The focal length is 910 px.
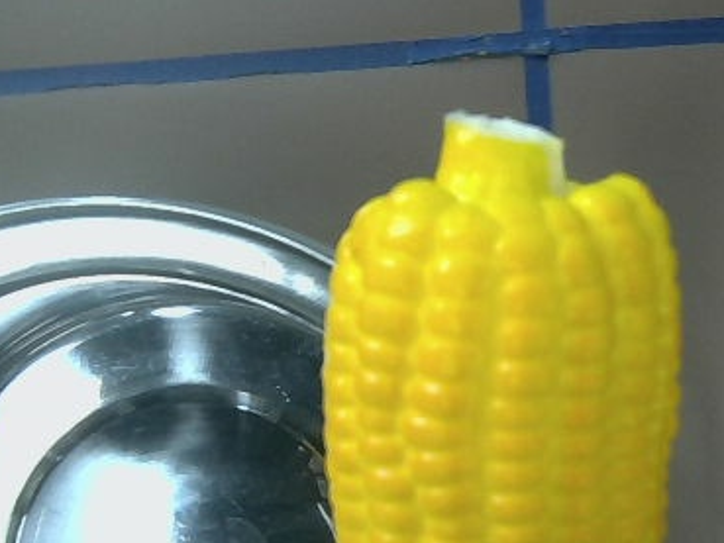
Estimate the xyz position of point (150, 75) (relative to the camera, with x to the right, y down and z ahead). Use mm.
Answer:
(-83, -77, 372)

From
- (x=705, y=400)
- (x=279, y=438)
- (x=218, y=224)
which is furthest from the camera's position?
(x=705, y=400)

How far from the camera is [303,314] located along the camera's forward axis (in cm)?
23.6

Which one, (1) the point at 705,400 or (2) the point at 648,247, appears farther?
(1) the point at 705,400

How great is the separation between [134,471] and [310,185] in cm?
12.8

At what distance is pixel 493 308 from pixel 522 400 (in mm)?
13

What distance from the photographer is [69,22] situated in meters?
0.38

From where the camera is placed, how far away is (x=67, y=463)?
1.065ft

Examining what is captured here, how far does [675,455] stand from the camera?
353 millimetres

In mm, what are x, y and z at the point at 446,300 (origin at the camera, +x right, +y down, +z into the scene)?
(11, 4, 114)

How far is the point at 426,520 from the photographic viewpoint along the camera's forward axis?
0.12 meters

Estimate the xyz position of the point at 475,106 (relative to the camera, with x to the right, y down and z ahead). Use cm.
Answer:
(4.5, -6.5, 36.4)

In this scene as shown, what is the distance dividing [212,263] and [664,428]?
0.14 metres

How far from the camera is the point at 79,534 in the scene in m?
0.33

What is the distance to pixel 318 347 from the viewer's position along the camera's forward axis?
0.31m

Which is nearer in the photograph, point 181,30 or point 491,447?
point 491,447

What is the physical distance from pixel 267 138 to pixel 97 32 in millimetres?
79

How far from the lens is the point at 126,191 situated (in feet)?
1.22

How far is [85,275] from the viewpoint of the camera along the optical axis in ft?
0.79

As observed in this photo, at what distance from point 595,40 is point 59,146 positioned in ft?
0.71

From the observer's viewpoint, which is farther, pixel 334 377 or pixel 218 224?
pixel 218 224

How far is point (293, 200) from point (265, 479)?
0.361 feet

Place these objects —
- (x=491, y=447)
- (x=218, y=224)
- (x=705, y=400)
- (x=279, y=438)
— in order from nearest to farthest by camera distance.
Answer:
1. (x=491, y=447)
2. (x=218, y=224)
3. (x=279, y=438)
4. (x=705, y=400)
